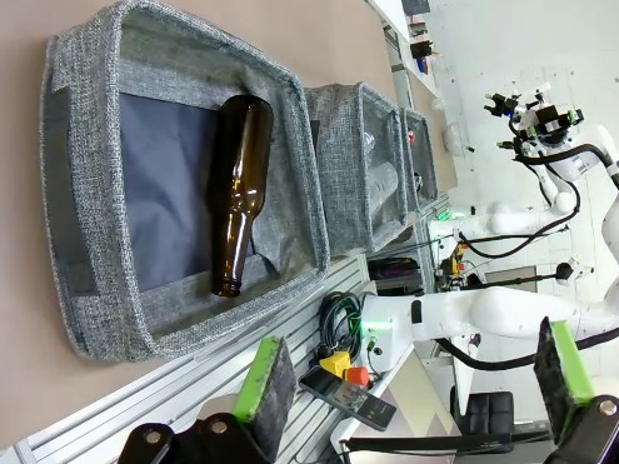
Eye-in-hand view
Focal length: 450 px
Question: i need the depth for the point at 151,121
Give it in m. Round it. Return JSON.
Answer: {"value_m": 0.36}

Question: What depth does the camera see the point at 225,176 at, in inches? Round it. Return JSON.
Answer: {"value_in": 16}

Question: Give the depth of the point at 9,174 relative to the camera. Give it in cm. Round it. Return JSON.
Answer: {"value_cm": 24}

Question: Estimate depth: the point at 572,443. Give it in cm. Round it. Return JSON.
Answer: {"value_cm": 7}

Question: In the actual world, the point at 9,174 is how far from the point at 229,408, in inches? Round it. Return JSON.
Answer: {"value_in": 9}

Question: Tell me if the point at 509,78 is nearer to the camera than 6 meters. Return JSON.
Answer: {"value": true}

